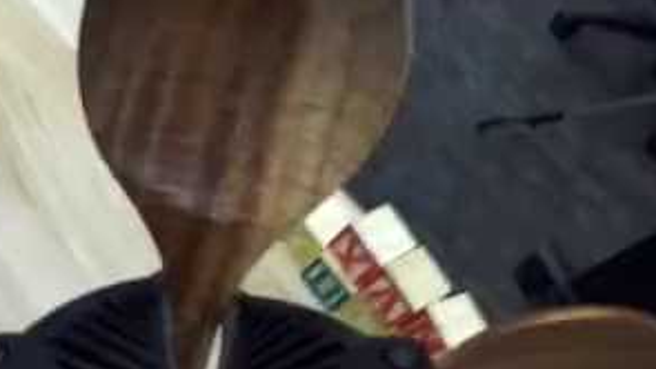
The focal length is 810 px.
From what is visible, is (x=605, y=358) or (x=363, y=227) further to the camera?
(x=363, y=227)

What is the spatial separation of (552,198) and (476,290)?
1.271ft

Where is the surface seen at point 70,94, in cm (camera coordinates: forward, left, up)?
(48.3, 15.7, 5.6)

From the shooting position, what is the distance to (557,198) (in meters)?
2.03

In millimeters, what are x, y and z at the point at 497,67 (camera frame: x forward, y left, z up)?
(2194, -418, 295)

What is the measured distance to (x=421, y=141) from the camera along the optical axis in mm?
1914

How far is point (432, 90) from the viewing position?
2024 millimetres

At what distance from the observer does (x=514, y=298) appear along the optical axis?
1.80 m

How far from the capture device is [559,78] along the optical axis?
2.30m

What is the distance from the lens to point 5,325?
393 mm

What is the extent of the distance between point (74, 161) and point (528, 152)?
5.670 ft

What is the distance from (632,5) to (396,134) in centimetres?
116.4

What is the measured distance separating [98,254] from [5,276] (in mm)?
54

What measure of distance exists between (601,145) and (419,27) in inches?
21.99

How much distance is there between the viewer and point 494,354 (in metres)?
0.25

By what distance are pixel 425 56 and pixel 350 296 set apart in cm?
165.5

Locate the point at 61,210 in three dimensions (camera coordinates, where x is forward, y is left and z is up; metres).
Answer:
(0.441, 0.150, -0.014)

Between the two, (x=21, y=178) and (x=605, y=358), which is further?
(x=21, y=178)

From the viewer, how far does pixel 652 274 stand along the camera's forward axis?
159.8 cm

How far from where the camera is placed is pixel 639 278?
162.1 centimetres
